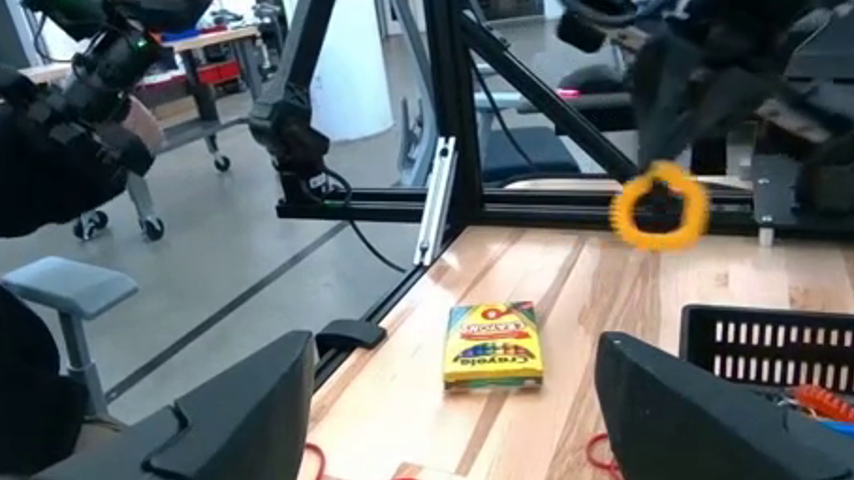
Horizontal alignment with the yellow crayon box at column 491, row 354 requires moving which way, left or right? Right.
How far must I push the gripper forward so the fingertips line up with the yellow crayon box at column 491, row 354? 12 inches.
